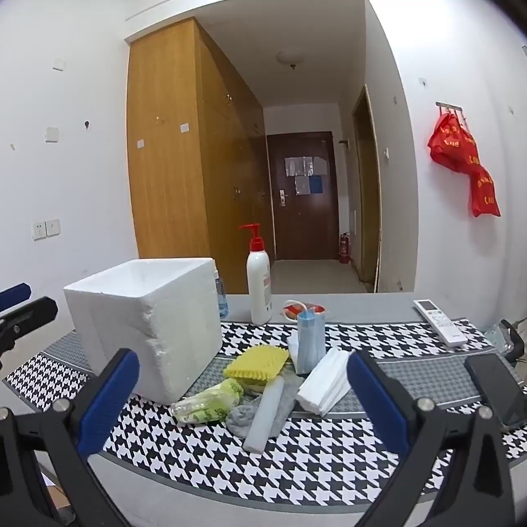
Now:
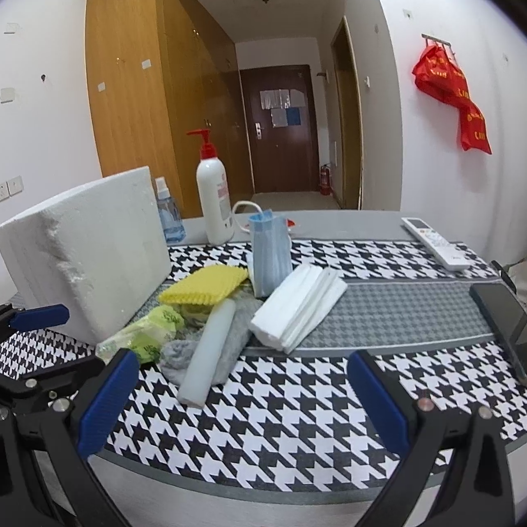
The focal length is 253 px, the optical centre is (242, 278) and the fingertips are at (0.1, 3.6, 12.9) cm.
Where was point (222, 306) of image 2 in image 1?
[274, 381]
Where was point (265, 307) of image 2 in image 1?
[307, 383]
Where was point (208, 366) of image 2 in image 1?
[266, 425]
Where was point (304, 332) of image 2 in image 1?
[334, 401]
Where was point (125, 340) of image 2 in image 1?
[199, 403]
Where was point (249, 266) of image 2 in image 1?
[290, 348]
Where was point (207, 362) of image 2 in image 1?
[265, 422]
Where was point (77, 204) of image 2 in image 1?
[166, 293]
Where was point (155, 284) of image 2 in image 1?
[211, 356]
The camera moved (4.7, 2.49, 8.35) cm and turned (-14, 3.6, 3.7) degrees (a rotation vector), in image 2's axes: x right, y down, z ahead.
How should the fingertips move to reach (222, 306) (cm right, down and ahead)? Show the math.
Same point in image 1: (274, 381)
Lens distortion: too large to triangulate
Depth ≈ 24.1 cm
Right of the camera = (x - centre x) · depth / focal length = (222 - 242) · 24.1 / 253 = -1.9 cm
Down from the camera = (y - centre y) · depth / focal length = (306 - 278) · 24.1 / 253 = 2.7 cm
From the fingertips = (right, down, depth) - fingertips = (-1.9, 2.7, 24.1) - (0.1, 3.6, 12.9) = (-2.0, -0.9, 11.2) cm
If I closed now, would that point be between the fingertips? no
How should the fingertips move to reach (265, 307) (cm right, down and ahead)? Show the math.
Same point in image 1: (307, 383)
Lens distortion: too large to triangulate
Depth ≈ 23.2 cm
Right of the camera = (x - centre x) · depth / focal length = (265 - 242) · 23.2 / 253 = 2.1 cm
Down from the camera = (y - centre y) · depth / focal length = (307 - 278) · 23.2 / 253 = 2.7 cm
From the fingertips = (right, down, depth) - fingertips = (2.1, 2.7, 23.2) - (0.1, 3.6, 12.9) = (2.0, -0.9, 10.3) cm
If I closed now, would that point be between the fingertips? no
